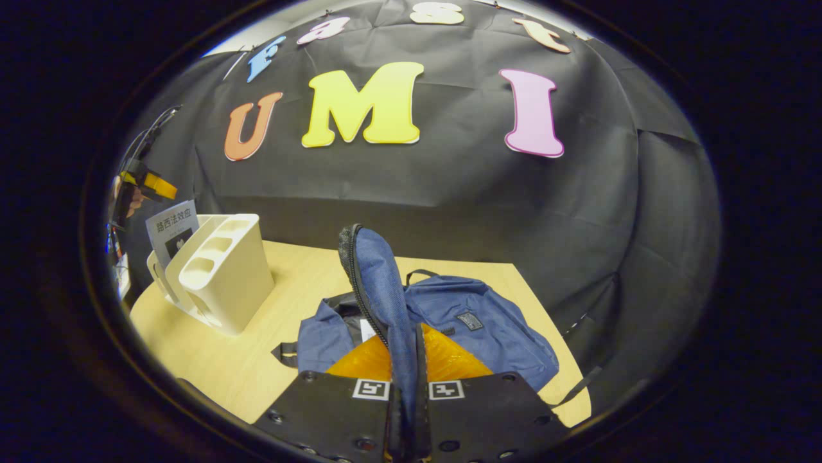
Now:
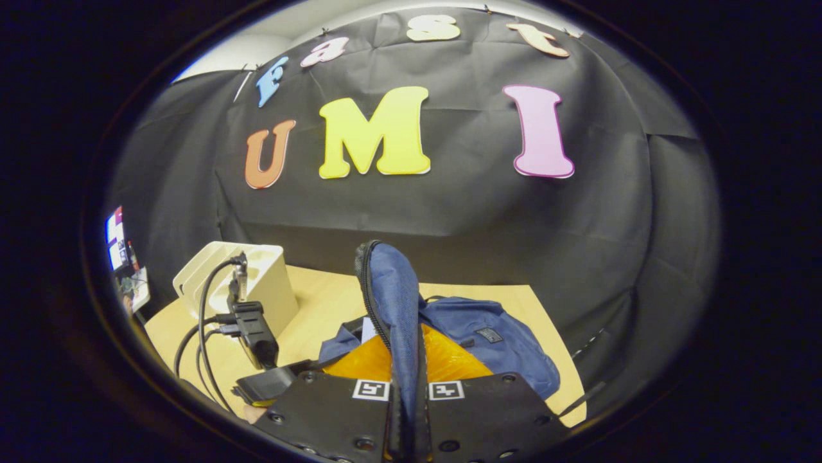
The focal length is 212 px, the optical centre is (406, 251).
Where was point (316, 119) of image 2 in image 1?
[305, 90]
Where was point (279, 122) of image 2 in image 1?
[265, 95]
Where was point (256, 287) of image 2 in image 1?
[230, 256]
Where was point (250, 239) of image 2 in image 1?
[225, 212]
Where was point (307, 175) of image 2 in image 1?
[289, 145]
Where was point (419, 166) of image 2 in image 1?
[408, 136]
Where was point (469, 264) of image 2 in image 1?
[452, 238]
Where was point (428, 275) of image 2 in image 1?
[409, 249]
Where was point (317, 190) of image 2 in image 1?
[298, 158]
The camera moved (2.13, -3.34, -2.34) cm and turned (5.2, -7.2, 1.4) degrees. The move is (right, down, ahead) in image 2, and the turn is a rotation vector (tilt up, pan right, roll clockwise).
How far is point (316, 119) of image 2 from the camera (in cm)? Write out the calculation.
Same point in image 1: (305, 90)
Lens distortion: too large to triangulate
Depth ~ 52.9 cm
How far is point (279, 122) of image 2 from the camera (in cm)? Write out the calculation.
Same point in image 1: (265, 95)
Lens distortion: too large to triangulate
Depth ~ 55.6 cm
